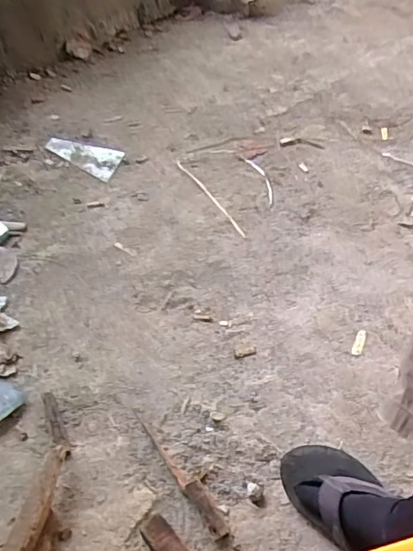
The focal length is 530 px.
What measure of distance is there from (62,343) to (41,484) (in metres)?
0.27

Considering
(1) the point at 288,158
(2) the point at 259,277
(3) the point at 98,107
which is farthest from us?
(3) the point at 98,107

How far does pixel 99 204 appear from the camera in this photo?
3.727ft

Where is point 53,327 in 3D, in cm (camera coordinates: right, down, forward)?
(-25.1, 8.9, 88.6)

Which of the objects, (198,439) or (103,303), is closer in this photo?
(198,439)

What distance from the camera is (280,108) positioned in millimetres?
1439

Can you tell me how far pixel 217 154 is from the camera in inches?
49.89

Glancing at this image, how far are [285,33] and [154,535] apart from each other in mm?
1621

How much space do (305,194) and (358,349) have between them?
439 millimetres

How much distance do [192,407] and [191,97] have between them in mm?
965

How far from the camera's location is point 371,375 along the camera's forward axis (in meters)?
0.80

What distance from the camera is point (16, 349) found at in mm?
852

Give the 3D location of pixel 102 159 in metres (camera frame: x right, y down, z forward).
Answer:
(-0.233, -0.258, 1.259)

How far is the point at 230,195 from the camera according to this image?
3.822 ft

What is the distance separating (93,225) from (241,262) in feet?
1.02

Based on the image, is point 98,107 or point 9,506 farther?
point 98,107

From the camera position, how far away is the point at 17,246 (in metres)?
1.03

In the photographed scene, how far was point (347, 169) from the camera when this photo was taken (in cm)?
124.2

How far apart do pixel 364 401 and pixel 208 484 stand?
26.6cm

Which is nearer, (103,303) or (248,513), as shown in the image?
(248,513)

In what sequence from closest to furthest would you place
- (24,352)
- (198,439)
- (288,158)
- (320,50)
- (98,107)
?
1. (198,439)
2. (24,352)
3. (288,158)
4. (98,107)
5. (320,50)

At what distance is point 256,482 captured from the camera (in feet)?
2.25

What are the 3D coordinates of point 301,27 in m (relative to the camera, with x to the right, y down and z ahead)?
(0.313, -0.801, 1.811)
